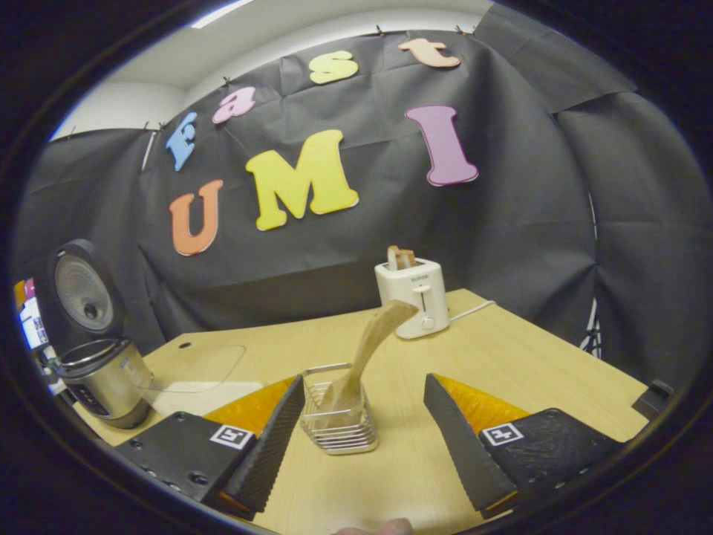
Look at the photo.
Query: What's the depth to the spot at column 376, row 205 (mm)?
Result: around 685 mm
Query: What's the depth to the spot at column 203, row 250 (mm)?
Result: around 820 mm
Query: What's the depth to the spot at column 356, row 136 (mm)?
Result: around 670 mm
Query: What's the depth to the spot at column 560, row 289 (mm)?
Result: around 552 mm
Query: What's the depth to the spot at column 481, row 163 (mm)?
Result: around 610 mm
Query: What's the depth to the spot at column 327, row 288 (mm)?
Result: around 769 mm
